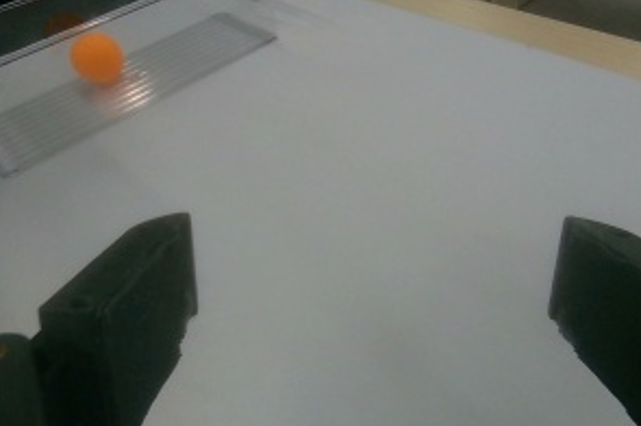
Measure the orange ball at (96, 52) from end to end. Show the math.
Physical size ≈ 3.5 cm
Edge pixels: (96, 33), (96, 83)
Apparent size = 83 − 33 = 50 px
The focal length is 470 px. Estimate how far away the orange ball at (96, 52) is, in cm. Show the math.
Distance from the camera = focal length × physical size ÷ apparent size = 470 × 3.5 ÷ 50 = 32.9 cm
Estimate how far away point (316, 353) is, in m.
0.216
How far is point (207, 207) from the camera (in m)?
0.288
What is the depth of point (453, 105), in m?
0.337
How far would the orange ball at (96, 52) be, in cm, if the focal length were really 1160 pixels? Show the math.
Distance from the camera = focal length × physical size ÷ apparent size = 1160 × 3.5 ÷ 50 = 81.2 cm
